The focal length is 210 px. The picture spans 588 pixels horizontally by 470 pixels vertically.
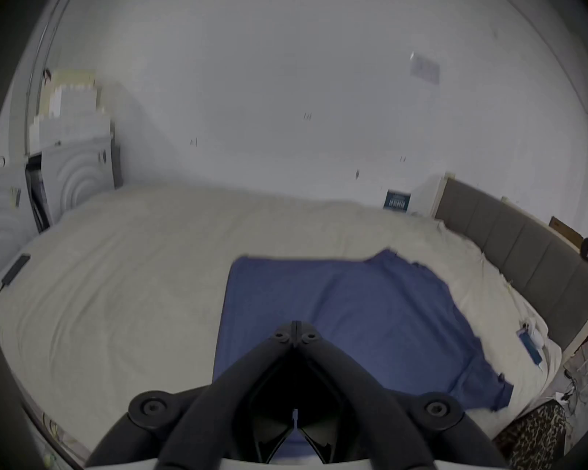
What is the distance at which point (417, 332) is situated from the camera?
388mm

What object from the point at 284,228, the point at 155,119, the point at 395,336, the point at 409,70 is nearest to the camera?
the point at 395,336

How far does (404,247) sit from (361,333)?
48.1cm

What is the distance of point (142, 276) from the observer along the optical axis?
1.352 feet

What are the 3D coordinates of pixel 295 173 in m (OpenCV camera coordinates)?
(0.009, -0.355, 1.148)

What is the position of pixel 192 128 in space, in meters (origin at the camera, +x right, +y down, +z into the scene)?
(-0.596, -0.619, 1.013)

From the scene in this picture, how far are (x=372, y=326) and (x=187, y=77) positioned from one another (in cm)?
143.7

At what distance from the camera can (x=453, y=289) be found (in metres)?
0.522

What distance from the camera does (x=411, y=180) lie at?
1157mm

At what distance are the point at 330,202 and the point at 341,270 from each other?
627 mm

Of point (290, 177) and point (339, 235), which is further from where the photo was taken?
point (290, 177)

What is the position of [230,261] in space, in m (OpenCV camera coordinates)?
(-0.169, 0.072, 0.528)

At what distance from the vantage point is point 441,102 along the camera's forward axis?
0.901 metres

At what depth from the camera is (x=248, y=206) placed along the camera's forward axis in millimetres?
906

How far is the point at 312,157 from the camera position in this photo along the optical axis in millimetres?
1109

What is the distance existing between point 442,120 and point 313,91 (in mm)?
844

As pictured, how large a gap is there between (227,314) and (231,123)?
102.9 centimetres

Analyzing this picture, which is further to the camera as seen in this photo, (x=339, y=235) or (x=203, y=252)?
(x=339, y=235)

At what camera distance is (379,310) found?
442 mm

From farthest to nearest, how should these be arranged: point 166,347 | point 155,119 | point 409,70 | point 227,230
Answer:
point 155,119 > point 409,70 > point 227,230 > point 166,347

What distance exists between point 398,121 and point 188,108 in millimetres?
1227

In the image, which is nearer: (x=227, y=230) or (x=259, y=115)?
(x=227, y=230)

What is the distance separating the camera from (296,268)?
21.53 inches
